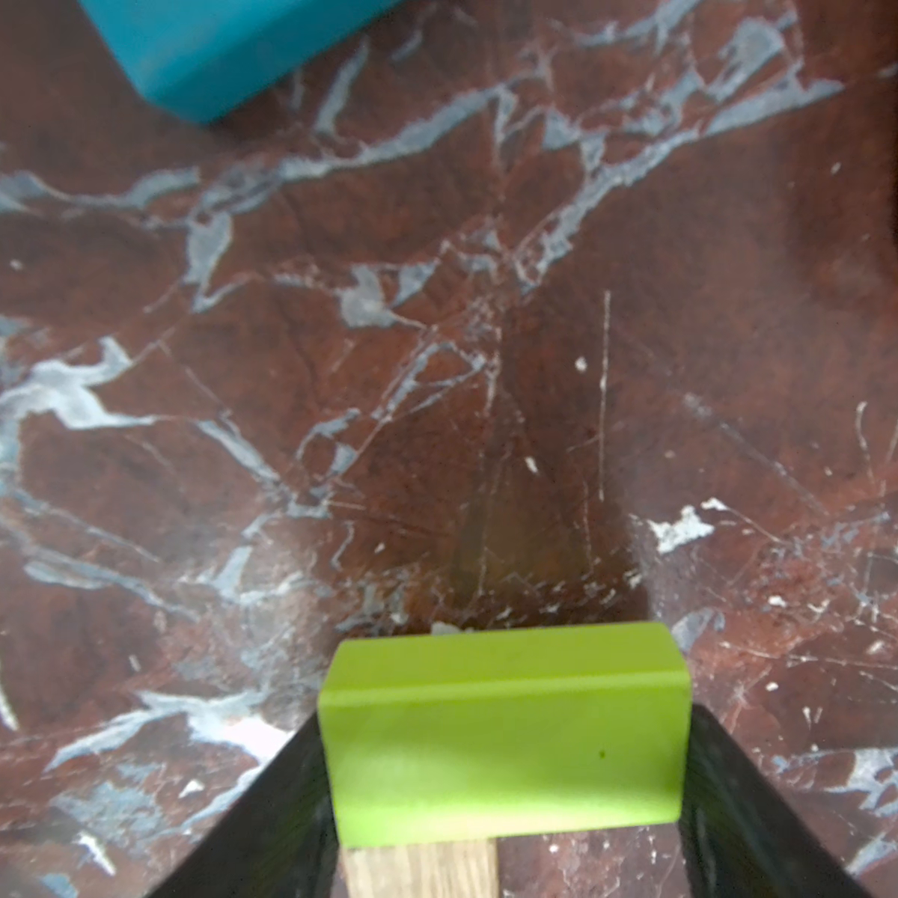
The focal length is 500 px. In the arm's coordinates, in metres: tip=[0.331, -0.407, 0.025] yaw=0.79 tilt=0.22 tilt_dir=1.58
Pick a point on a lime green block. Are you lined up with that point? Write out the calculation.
Lime green block: at (512, 731)
Going straight down, the gripper lands at: (511, 731)
Offset right in the image ~ -0.001 m
Offset up in the image ~ 0.011 m
Image right, in the arm's axes = (cos(yaw), sin(yaw)) = (cos(0.79), sin(0.79)) = (0.704, 0.710)
Image up, in the arm's axes = (-sin(yaw), cos(yaw)) = (-0.710, 0.704)
Move = offset right * image right + offset up * image up = -0.001 * (0.704, 0.710) + 0.011 * (-0.710, 0.704) = (-0.009, 0.007) m
Goal = tip + move = (0.331, -0.407) + (-0.009, 0.007) = (0.322, -0.400) m
Distance to move = sqrt((-0.009)**2 + 0.007**2) = 0.011 m
Lined up (within 0.02 m)? 0.011 < 0.02, so yes
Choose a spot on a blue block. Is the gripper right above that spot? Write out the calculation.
Blue block: at (203, 54)
Going straight down, the gripper lands at: (511, 731)
Offset right in the image ~ -0.035 m
Offset up in the image ~ 0.099 m
Image right, in the arm's axes = (cos(yaw), sin(yaw)) = (cos(0.79), sin(0.79)) = (0.704, 0.710)
Image up, in the arm's axes = (-sin(yaw), cos(yaw)) = (-0.710, 0.704)
Move = offset right * image right + offset up * image up = -0.035 * (0.704, 0.710) + 0.099 * (-0.710, 0.704) = (-0.095, 0.045) m
Goal = tip + move = (0.331, -0.407) + (-0.095, 0.045) = (0.236, -0.362) m
Distance to move = sqrt((-0.095)**2 + 0.045**2) = 0.105 m
Lined up (within 0.02 m)? 0.105 >= 0.02, so no
